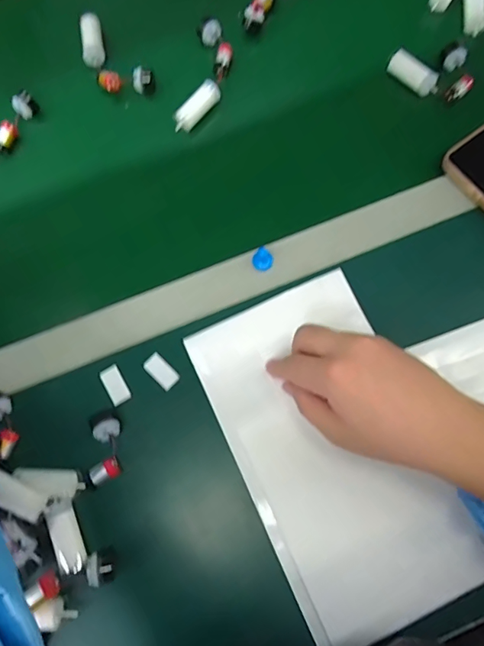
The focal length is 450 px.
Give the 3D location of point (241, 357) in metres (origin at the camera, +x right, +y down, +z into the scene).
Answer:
(0.000, 0.029, 0.381)

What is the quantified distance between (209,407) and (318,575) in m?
0.150

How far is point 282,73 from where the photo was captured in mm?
502

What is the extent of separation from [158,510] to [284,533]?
0.103 metres

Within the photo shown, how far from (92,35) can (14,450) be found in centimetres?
42.6

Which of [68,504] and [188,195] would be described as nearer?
[68,504]

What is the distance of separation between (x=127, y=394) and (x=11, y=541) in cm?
13.2

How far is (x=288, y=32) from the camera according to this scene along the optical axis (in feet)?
1.601

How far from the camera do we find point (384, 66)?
475mm

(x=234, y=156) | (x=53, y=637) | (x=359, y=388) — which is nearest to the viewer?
(x=359, y=388)

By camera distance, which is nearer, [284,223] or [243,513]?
[243,513]

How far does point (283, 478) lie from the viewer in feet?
1.167

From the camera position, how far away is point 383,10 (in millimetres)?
507

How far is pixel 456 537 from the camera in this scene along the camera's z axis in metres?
0.339

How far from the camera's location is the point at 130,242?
60.9cm

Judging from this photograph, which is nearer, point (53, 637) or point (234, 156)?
point (53, 637)

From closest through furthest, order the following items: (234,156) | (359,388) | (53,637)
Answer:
1. (359,388)
2. (53,637)
3. (234,156)

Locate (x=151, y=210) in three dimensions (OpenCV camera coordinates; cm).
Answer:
(-12.0, -14.9, 59.7)

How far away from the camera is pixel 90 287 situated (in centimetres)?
61.3

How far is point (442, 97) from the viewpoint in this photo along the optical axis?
457 mm

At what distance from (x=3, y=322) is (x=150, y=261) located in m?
0.199

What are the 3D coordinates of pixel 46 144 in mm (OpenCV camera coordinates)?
(-214, -196, 496)
